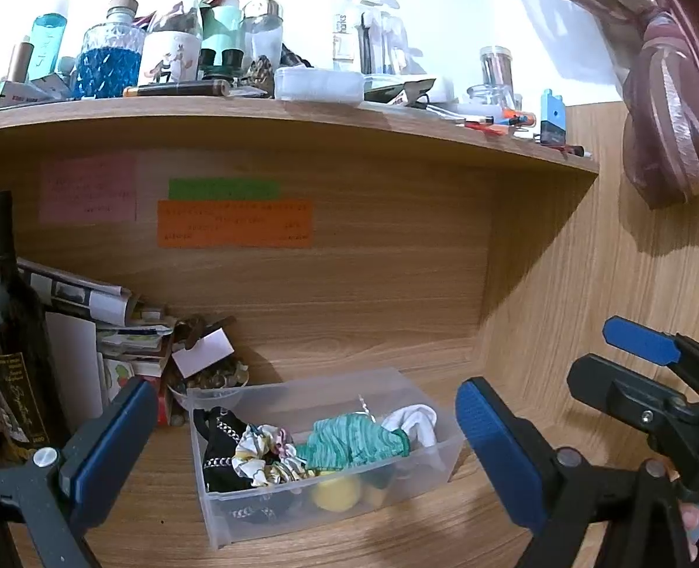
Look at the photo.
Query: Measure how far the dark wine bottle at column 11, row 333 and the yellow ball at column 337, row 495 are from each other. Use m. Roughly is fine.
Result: Straight line: 0.30 m.
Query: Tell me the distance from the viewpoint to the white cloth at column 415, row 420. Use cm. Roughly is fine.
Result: About 33 cm from the camera.
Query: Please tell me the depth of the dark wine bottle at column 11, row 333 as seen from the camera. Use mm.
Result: About 183 mm.
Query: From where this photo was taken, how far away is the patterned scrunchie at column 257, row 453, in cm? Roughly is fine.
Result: It's 26 cm away.
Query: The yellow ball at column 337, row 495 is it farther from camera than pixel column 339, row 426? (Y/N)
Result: N.
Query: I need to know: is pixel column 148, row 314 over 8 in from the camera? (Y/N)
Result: Y.
